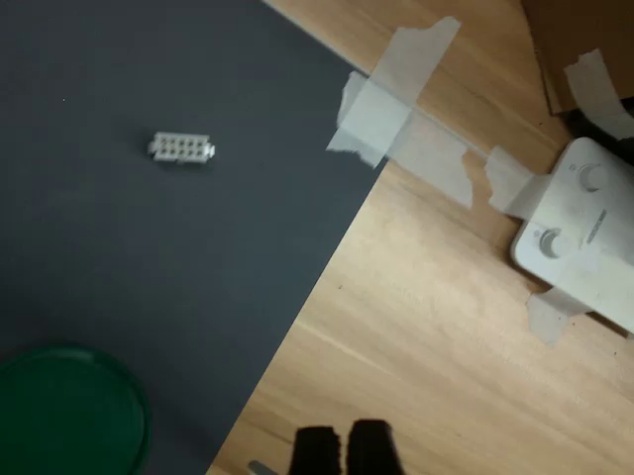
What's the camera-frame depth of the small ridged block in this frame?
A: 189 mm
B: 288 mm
B

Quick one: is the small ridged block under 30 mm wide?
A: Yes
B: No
A

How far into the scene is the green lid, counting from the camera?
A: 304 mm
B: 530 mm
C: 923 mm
A

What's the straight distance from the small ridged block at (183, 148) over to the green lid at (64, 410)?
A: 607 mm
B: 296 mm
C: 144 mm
C

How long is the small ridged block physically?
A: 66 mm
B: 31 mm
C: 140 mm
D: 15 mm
B

